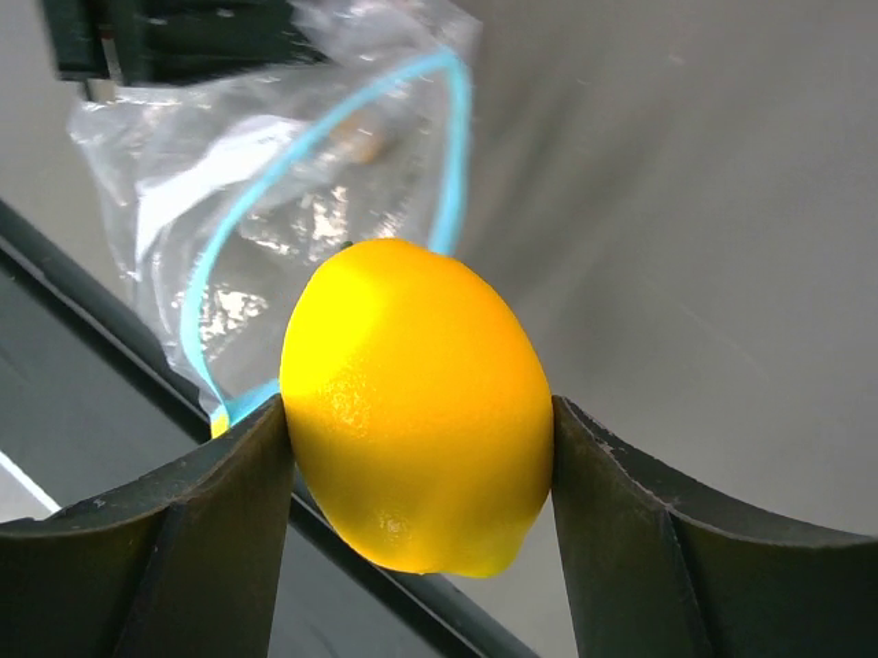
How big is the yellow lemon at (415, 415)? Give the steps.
Actual size ≈ 7.8 cm
Edge pixels: (410, 571), (421, 248)
Size in pixels = sqrt((421 - 410)^2 + (571 - 248)^2) = 323 px
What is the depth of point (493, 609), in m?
0.280
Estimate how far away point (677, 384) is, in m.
0.227
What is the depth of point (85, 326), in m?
0.327
